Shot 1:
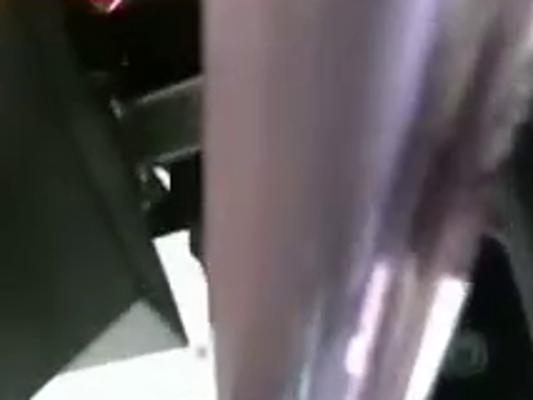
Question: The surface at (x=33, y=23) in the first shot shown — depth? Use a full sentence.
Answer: Along the camera's viewing axis, the surface at (x=33, y=23) in the first shot shown is 9.5 cm out.

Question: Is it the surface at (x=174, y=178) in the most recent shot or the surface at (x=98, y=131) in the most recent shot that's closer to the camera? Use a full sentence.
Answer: Of the surface at (x=174, y=178) in the most recent shot and the surface at (x=98, y=131) in the most recent shot, nearest the camera position is the surface at (x=98, y=131) in the most recent shot.

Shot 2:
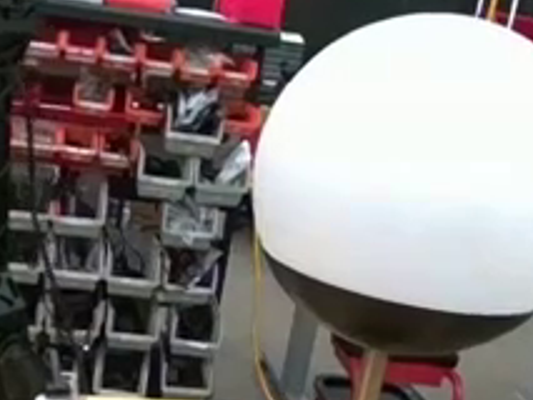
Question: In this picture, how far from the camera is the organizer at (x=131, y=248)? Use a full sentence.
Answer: The camera is separated from the organizer at (x=131, y=248) by 229.7 cm.

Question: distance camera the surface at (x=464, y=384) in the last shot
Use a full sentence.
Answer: The depth of the surface at (x=464, y=384) in the last shot is 326.9 cm.

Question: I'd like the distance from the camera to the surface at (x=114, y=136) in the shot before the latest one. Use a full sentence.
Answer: The distance from the camera to the surface at (x=114, y=136) in the shot before the latest one is 11.3 cm.

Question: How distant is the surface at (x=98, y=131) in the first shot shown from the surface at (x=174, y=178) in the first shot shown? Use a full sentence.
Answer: From the surface at (x=174, y=178) in the first shot shown to the surface at (x=98, y=131) in the first shot shown it is 2.9 cm.

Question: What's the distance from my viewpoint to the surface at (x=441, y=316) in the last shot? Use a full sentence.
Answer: The range from the camera to the surface at (x=441, y=316) in the last shot is 43.9 cm.

